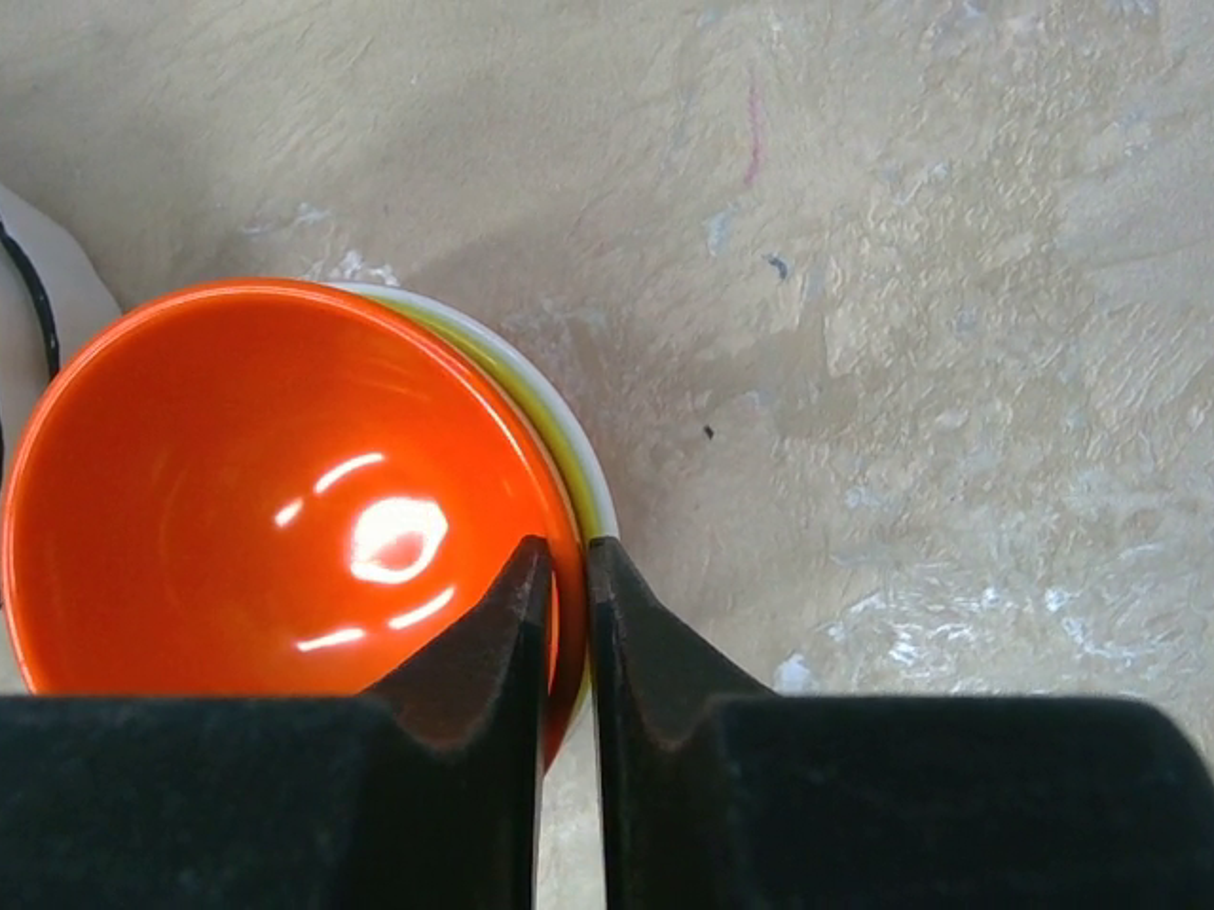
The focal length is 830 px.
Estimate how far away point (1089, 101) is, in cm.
19.1
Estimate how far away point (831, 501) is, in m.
0.21
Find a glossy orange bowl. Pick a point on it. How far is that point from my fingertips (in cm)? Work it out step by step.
Where the fingertips would meet: at (570, 553), depth ≈ 15.0 cm
Glossy orange bowl: at (270, 491), depth ≈ 17.6 cm
Forward = object depth - fingertip depth = 17.6 - 15.0 = 2.6 cm
Right of the fingertips ≈ -6.4 cm
Down from the fingertips ≈ -1.0 cm
Straight-line distance = √(forward² + right² + down²) = √(2.6² + (-6.4)² + (-1.0)²) = 7.0 cm
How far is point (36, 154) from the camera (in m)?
0.23
